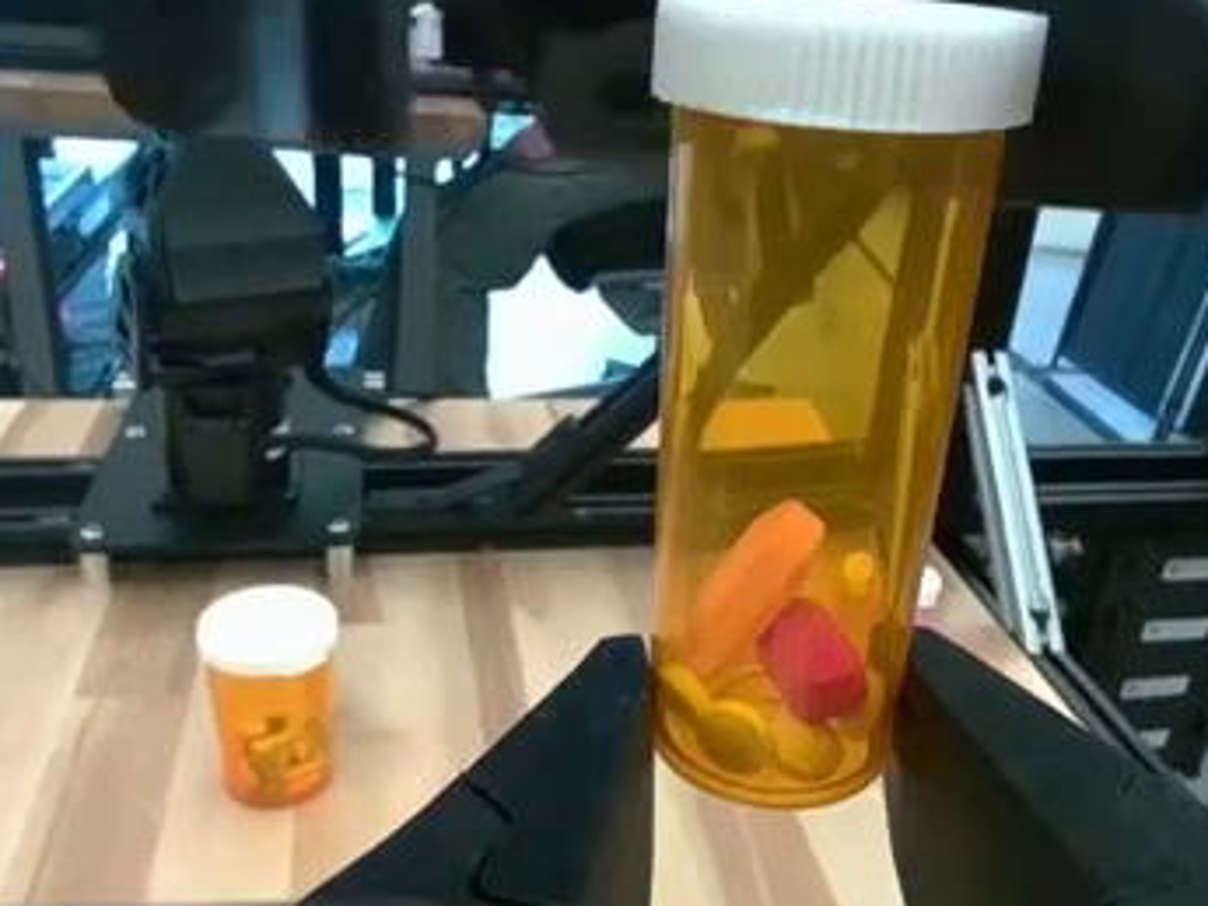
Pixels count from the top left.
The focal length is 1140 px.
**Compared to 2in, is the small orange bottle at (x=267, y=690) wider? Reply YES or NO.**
NO

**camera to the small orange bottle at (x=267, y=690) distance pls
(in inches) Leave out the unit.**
14.8

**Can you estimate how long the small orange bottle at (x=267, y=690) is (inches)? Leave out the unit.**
3.0

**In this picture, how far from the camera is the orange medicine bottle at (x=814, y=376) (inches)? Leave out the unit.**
3.2

